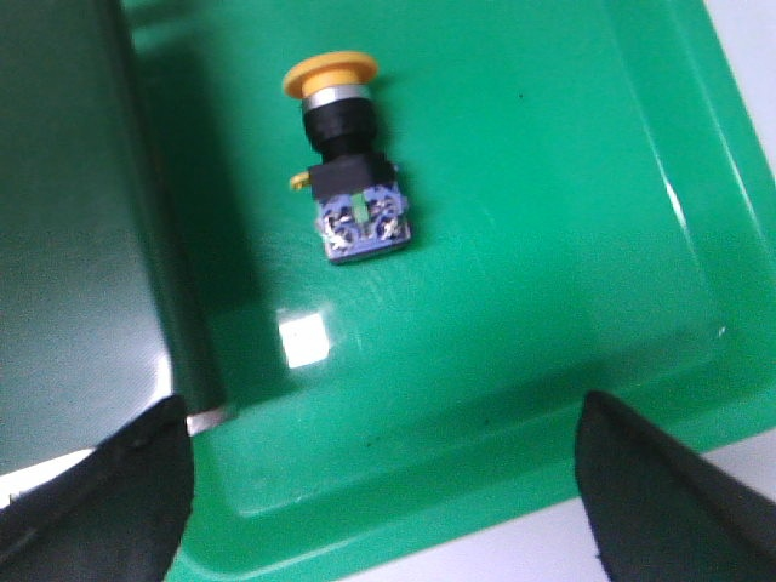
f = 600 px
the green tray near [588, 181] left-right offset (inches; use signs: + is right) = 3.3
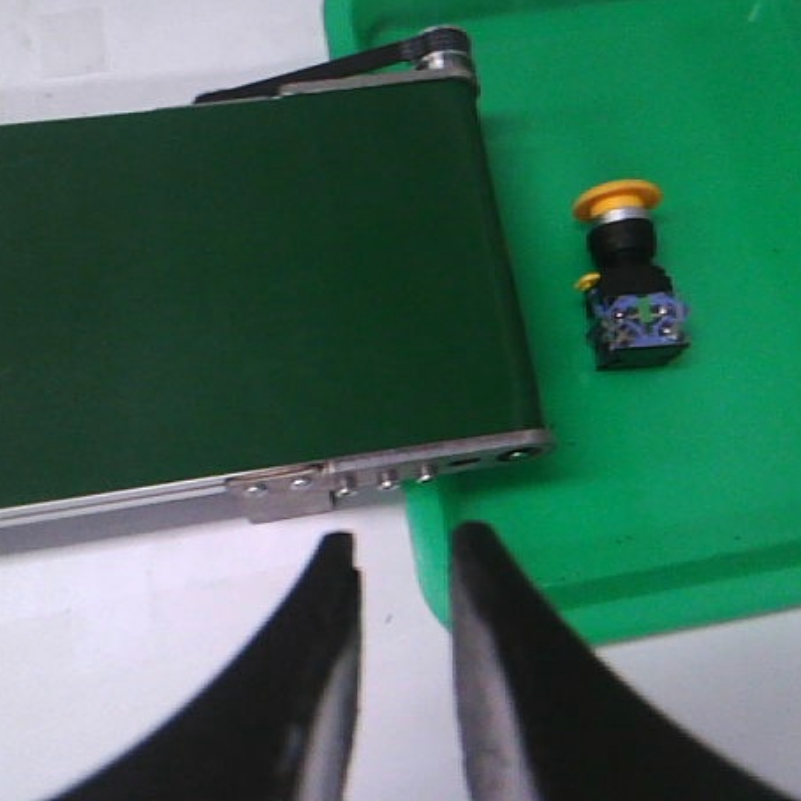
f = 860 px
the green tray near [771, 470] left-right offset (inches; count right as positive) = 5.9
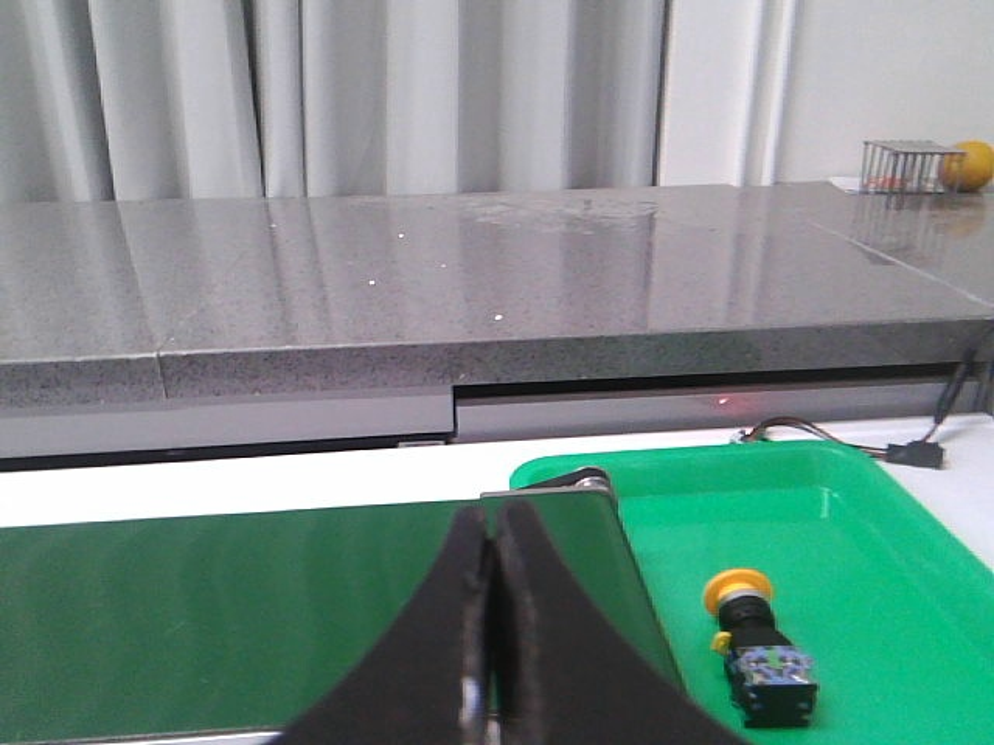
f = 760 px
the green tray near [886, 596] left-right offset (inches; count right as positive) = 8.9
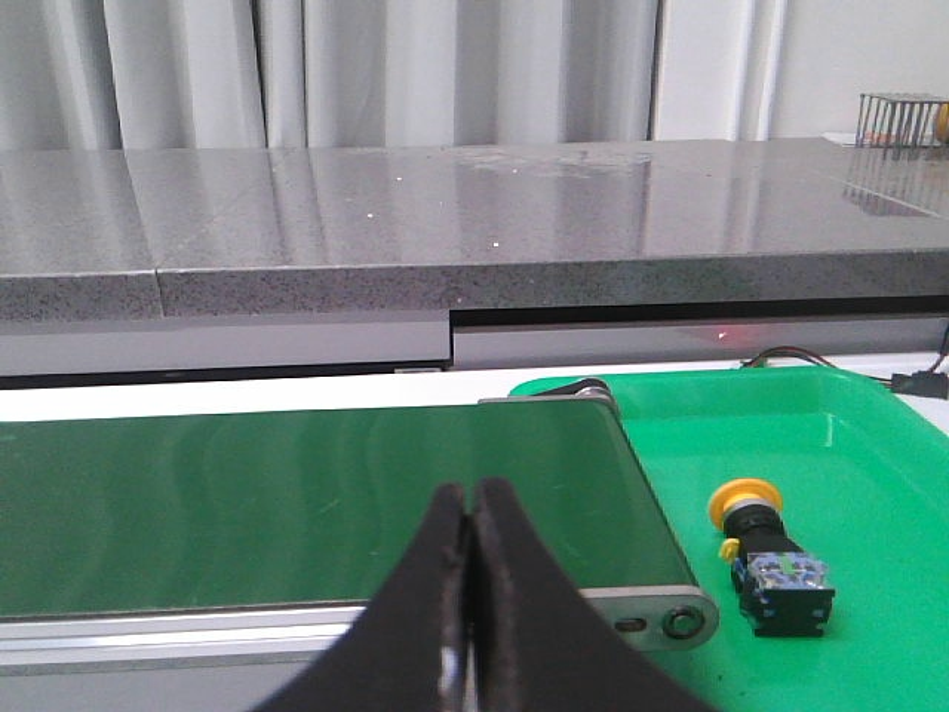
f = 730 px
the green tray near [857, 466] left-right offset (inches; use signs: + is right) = 9.5
